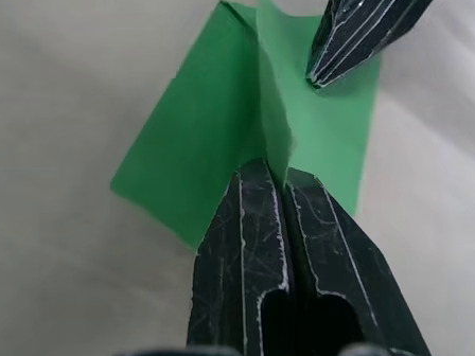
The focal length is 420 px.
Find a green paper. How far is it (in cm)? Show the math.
Pixel: (238, 103)
Opposite edges: (170, 81), (357, 193)
Size in the image = sqrt((357 - 170)^2 + (193 - 81)^2) = 218 px
Real size ≈ 6.8 cm
Depth = focal length * real size / size in the image = 420 * 6.8 / 218 = 13.1 cm
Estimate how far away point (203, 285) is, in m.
0.061
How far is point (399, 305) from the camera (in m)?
0.059
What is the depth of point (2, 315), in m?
0.075
